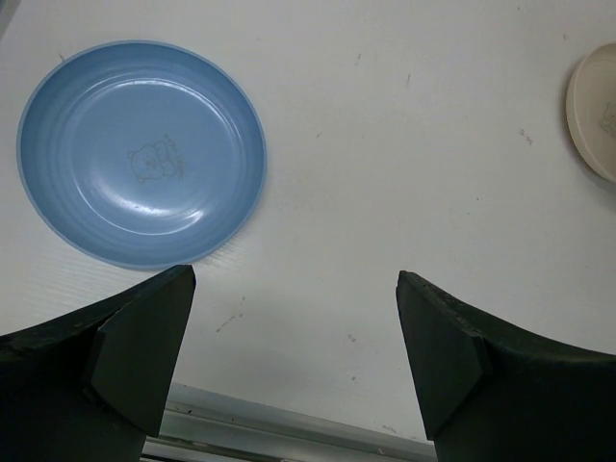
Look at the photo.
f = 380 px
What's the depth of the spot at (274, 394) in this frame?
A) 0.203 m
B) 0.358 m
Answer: B
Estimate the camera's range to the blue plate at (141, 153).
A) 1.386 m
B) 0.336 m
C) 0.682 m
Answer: B
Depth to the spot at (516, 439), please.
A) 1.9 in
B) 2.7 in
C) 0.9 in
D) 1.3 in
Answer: B
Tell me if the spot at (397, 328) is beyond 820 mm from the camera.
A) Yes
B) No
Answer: B
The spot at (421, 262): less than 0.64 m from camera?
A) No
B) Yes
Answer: B
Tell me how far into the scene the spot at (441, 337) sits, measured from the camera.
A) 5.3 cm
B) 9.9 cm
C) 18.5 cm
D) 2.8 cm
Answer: B
